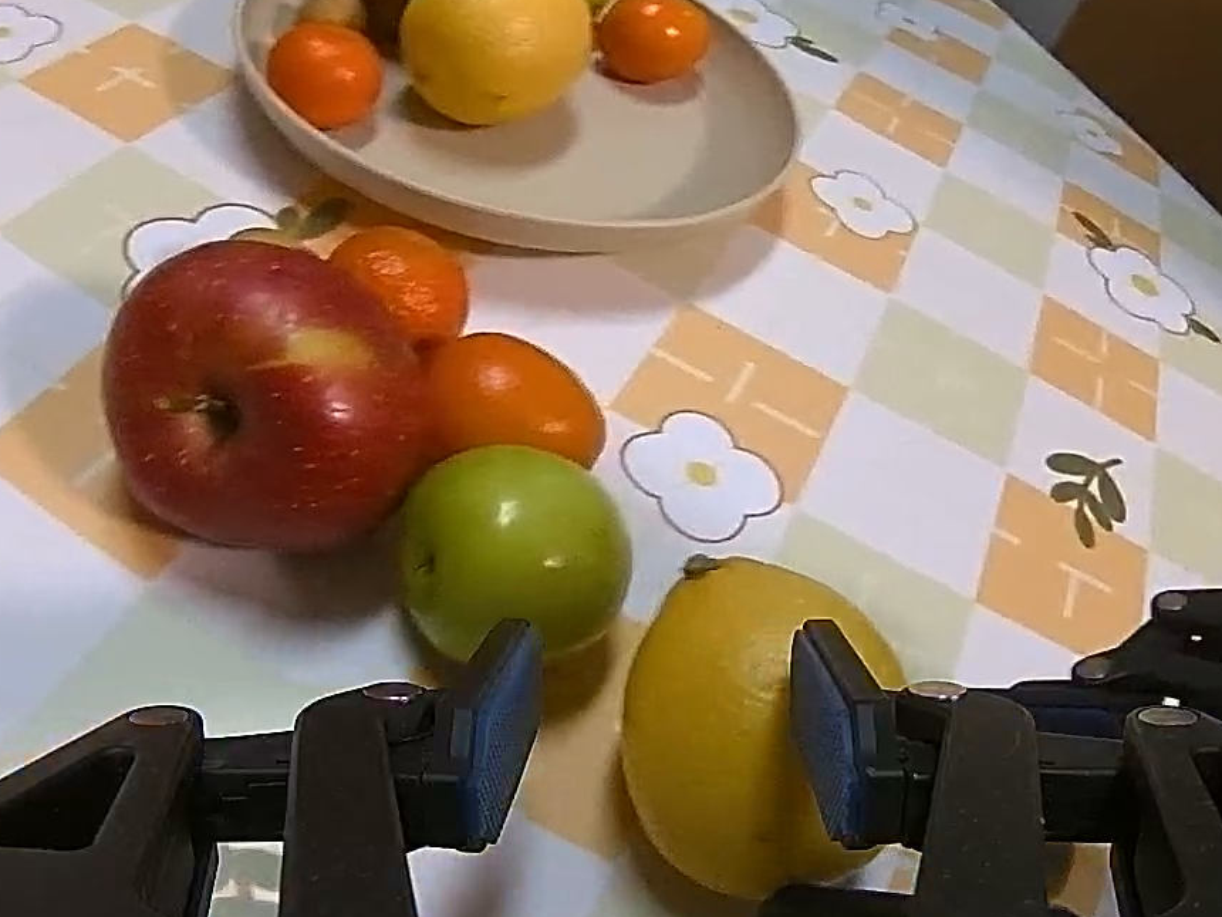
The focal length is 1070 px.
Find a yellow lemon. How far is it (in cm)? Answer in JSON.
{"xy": [714, 758], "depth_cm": 16.2}
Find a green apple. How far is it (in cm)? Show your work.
Location: (515, 552)
Edges: (394, 554), (631, 554)
Apparent size = 631 - 394 = 237 px
True size ~ 4.6 cm
Distance = focal length * true size / apparent size = 1070 * 4.6 / 237 = 20.8 cm
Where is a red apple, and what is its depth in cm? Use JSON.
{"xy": [266, 395], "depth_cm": 18.4}
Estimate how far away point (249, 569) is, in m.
0.213
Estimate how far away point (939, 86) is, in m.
0.505
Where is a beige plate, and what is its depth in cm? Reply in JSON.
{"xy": [657, 175], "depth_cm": 35.6}
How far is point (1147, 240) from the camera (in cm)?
46.7
